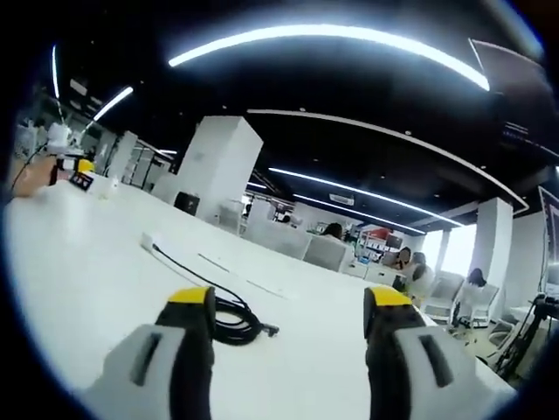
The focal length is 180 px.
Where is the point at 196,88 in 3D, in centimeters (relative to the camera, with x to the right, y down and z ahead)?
(-167.3, -227.5, 256.7)

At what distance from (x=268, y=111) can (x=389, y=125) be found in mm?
2020

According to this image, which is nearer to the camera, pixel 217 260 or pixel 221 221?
pixel 217 260

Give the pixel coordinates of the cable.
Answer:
[229,317]

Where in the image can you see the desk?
(79, 262)

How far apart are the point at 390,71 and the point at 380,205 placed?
3.847m

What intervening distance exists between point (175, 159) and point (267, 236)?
3627 millimetres

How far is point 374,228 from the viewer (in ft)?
15.768

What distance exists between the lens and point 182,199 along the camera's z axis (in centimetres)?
268.1

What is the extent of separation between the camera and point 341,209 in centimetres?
494.0

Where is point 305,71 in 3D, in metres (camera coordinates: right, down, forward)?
(0.234, -1.779, 1.844)

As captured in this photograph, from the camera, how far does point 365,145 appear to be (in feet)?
9.714

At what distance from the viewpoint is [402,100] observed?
5.461 ft

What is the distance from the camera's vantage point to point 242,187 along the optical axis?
3.806 meters

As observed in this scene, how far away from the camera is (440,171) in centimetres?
253.3

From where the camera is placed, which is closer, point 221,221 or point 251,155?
point 221,221

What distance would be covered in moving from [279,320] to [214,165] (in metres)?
3.227

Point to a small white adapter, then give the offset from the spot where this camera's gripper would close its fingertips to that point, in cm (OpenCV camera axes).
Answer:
[148, 240], offset (-33.4, 1.2, 21.1)

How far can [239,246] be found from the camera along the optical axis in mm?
843

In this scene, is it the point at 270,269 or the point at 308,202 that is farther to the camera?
the point at 308,202
